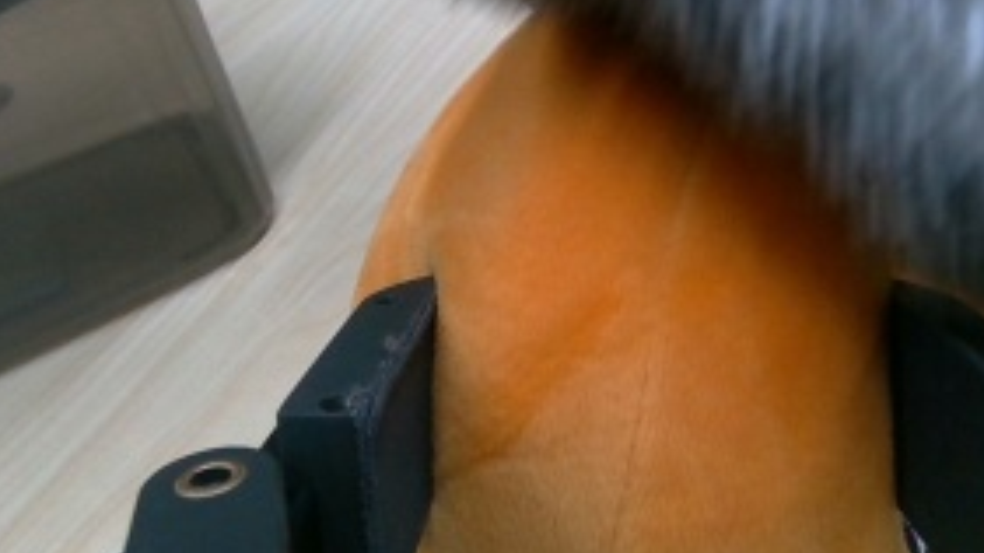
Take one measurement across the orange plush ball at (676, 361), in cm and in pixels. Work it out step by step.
Physical size ≈ 5.2 cm
Edge pixels: (435, 388), (877, 339)
Apparent size = √((877 - 435)² + (388 - 339)²) = 445 px
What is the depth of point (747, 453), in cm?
8.0
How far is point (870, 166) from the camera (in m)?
0.08
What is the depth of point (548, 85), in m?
0.09
